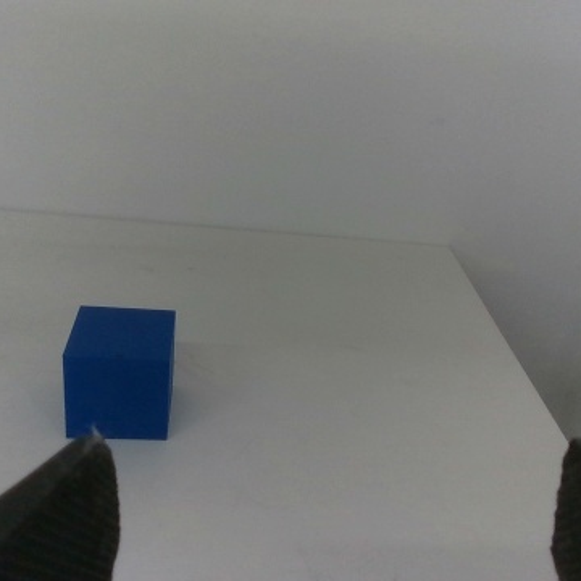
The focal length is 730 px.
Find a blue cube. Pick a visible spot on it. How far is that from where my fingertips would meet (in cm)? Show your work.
Where the fingertips would meet: at (337, 491), depth ≈ 11.9 cm
Blue cube: at (118, 354), depth ≈ 36.4 cm
Ahead = object depth - fingertip depth = 36.4 - 11.9 = 24.5 cm
Right of the fingertips ≈ -9.4 cm
Down from the fingertips ≈ -0.2 cm
Total distance = √(ahead² + right² + down²) = √(24.5² + (-9.4)² + (-0.2)²) = 26.2 cm
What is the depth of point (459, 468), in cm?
39.4
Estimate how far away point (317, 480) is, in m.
0.371
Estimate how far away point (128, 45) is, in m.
0.582
